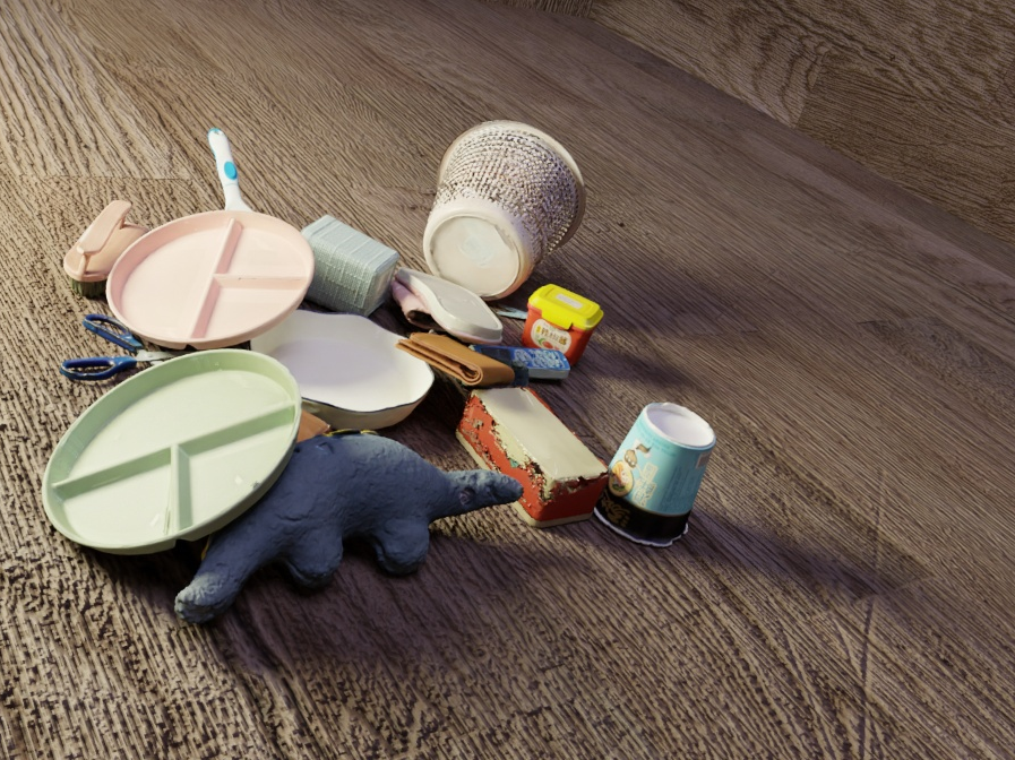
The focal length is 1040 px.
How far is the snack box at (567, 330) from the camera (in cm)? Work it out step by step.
Edge pixels: (528, 298), (595, 327)
Actual span across the line of sight ≈ 9.6 cm
Apparent span = √((595 − 528)² + (327 − 298)²) = 73 px
Distance from the camera = focal length × actual span ÷ apparent span = 1040 × 9.6 ÷ 73 = 136.8 cm
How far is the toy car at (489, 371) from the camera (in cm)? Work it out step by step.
Edge pixels: (451, 359), (527, 381)
Actual span across the line of sight ≈ 9.4 cm
Apparent span = √((527 − 451)² + (381 − 359)²) = 79 px
Distance from the camera = focal length × actual span ÷ apparent span = 1040 × 9.4 ÷ 79 = 123.7 cm
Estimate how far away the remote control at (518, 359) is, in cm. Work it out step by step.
Edge pixels: (474, 350), (565, 357)
Actual span across the line of sight ≈ 11.5 cm
Apparent span = √((565 − 474)² + (357 − 350)²) = 91 px
Distance from the camera = focal length × actual span ÷ apparent span = 1040 × 11.5 ÷ 91 = 131.4 cm
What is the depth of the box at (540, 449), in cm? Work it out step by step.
Edge pixels: (470, 395), (590, 516)
Actual span across the line of sight ≈ 17.9 cm
Apparent span = √((590 − 470)² + (516 − 395)²) = 170 px
Distance from the camera = focal length × actual span ÷ apparent span = 1040 × 17.9 ÷ 170 = 109.5 cm
